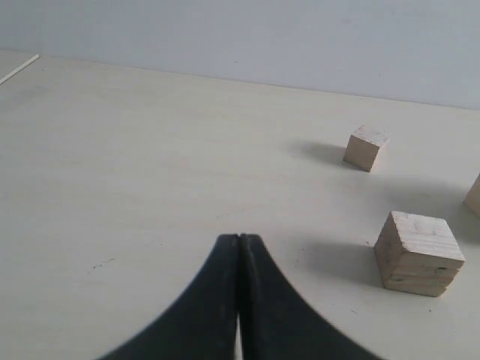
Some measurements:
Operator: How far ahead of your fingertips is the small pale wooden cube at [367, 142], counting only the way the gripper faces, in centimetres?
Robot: 33.8cm.
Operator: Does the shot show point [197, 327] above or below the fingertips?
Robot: Below.
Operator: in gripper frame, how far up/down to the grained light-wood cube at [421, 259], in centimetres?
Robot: Down by 10.8cm.
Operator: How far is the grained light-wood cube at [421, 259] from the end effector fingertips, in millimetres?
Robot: 241mm.
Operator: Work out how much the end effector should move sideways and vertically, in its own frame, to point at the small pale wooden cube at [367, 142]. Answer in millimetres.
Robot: Right by 158mm / down by 64mm.
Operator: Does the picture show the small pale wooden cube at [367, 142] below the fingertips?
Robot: No.
